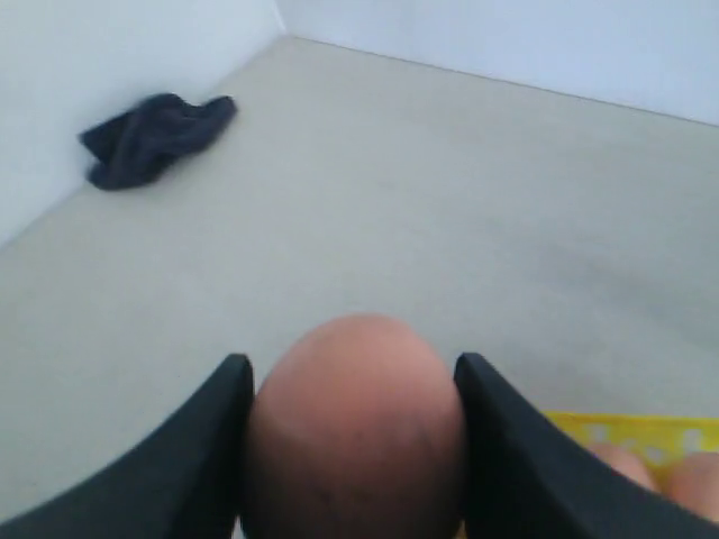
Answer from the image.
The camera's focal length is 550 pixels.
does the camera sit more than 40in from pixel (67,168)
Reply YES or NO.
NO
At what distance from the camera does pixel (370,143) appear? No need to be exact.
about 62cm
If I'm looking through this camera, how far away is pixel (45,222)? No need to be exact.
about 70cm
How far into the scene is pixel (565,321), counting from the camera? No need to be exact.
about 41cm
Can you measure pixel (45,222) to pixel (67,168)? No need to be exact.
about 7cm
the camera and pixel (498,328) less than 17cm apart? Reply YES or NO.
NO
